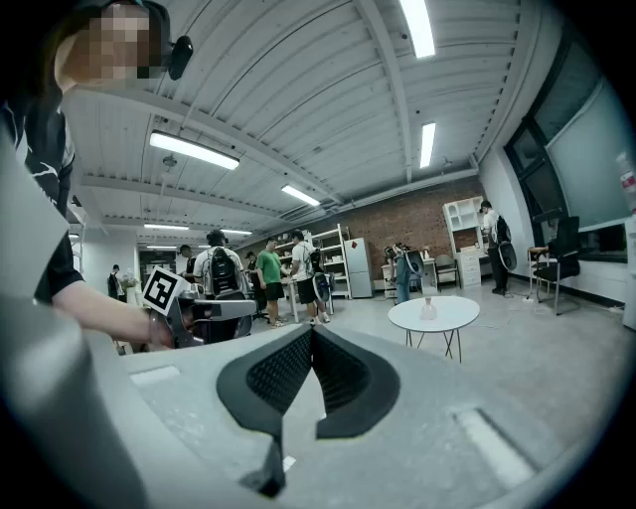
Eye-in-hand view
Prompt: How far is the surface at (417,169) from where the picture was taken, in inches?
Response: 114.4 inches

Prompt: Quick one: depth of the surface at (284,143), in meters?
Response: 1.953 meters

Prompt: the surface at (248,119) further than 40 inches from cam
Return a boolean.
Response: True

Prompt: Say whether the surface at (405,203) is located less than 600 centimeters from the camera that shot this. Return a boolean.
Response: True

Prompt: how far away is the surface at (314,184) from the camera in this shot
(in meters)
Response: 3.001 meters

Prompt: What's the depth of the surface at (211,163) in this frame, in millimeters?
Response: 1941 millimeters

